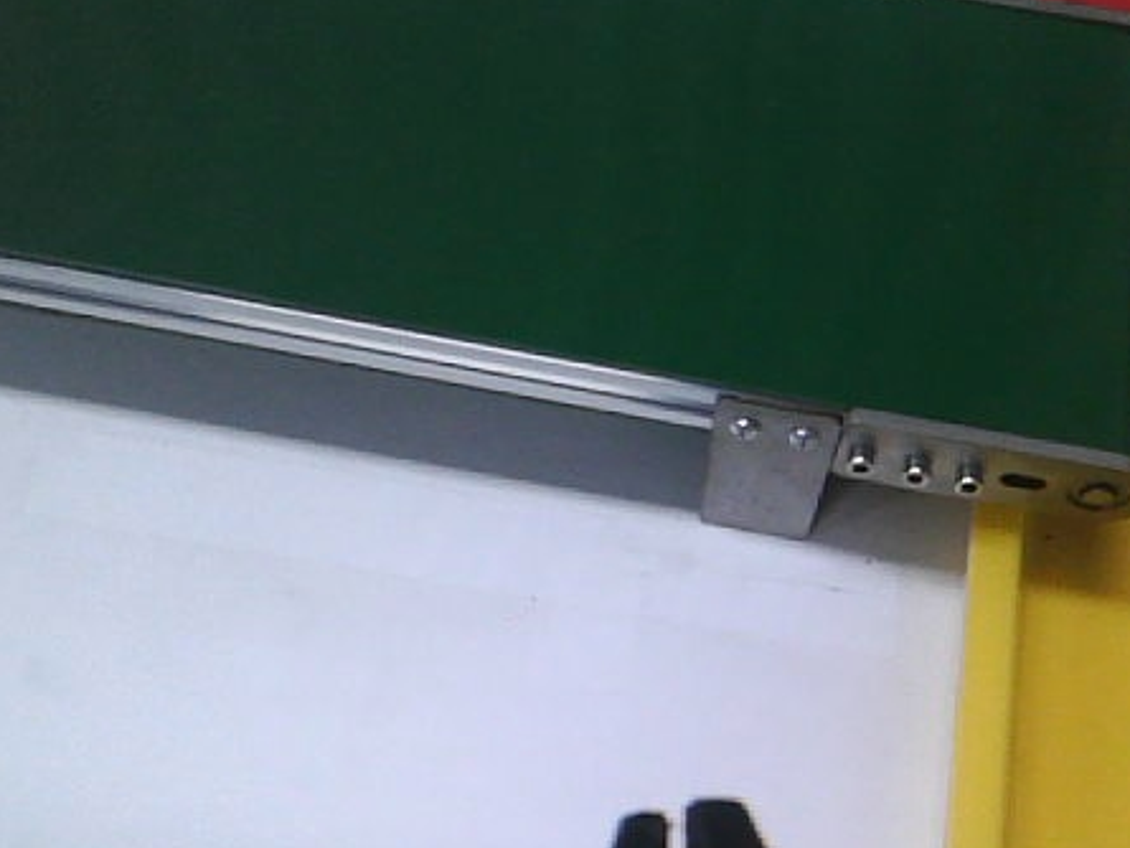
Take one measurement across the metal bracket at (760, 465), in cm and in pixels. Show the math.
Actual size ≈ 3.3 cm
Edges: (709, 457), (827, 477)
Size in pixels = √((827 − 709)² + (477 − 457)²) = 120 px
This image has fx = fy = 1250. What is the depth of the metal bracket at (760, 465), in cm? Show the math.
Depth = focal length × actual size ÷ size in pixels = 1250 × 3.3 ÷ 120 = 34.4 cm
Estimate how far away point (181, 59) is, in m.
0.35
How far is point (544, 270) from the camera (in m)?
0.33
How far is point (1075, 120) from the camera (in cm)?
36.1
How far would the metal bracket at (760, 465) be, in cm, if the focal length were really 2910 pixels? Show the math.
Depth = focal length × actual size ÷ size in pixels = 2910 × 3.3 ÷ 120 = 80.0 cm
